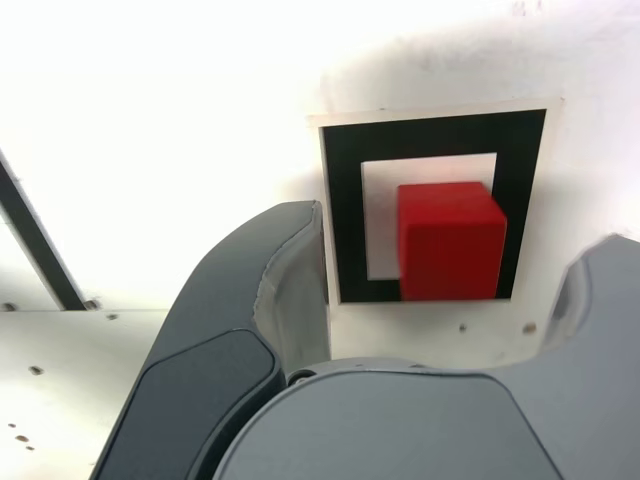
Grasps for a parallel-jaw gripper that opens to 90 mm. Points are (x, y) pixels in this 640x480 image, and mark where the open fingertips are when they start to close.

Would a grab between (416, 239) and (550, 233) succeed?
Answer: No

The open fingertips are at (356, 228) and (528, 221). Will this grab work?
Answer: Yes

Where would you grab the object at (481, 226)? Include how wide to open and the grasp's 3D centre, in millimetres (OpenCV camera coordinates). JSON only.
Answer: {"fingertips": [[375, 230], [508, 226]], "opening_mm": 63, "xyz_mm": [60, -6, 189]}

